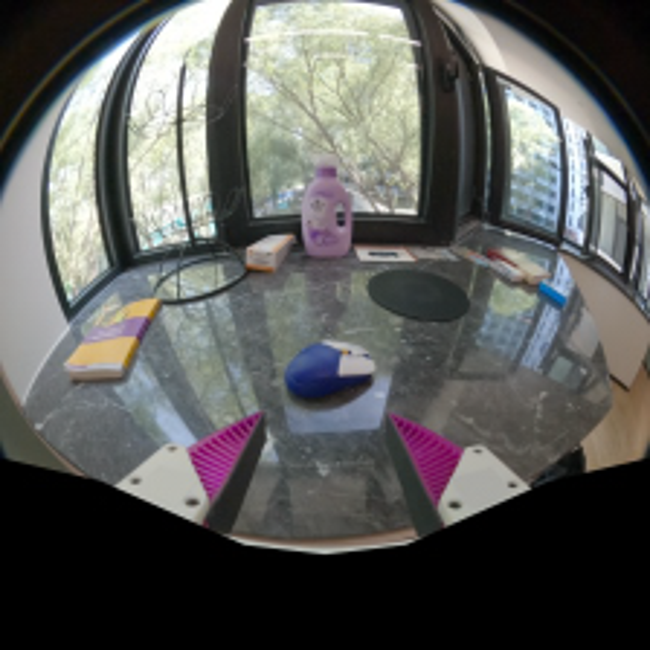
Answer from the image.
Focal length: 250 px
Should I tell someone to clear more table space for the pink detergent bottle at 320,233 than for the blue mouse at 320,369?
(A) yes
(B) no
A
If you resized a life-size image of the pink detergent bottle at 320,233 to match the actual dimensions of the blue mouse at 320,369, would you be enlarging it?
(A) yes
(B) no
B
